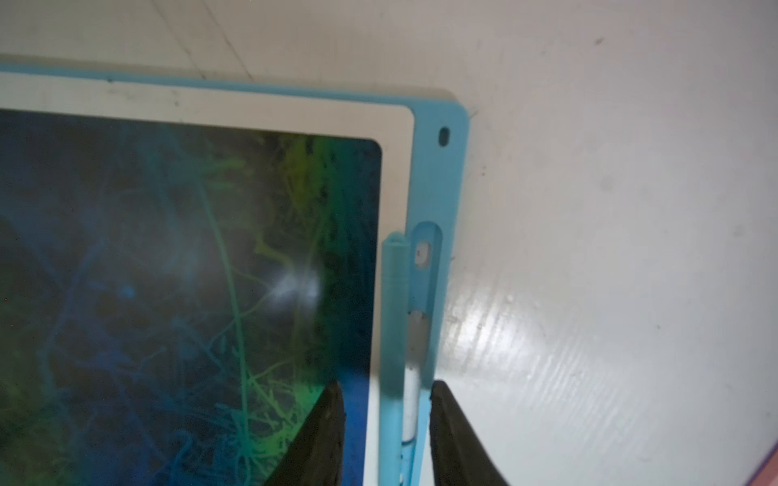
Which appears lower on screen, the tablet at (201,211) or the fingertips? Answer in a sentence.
In the frame, the fingertips appear lower than the tablet at (201,211).
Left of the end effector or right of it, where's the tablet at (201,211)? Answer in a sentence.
With the gripper as reference, the tablet at (201,211) sits to the left.
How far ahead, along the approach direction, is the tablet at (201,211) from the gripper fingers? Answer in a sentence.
In the pointing direction, the distance still to close between the jaws and the tablet at (201,211) is 17 mm.
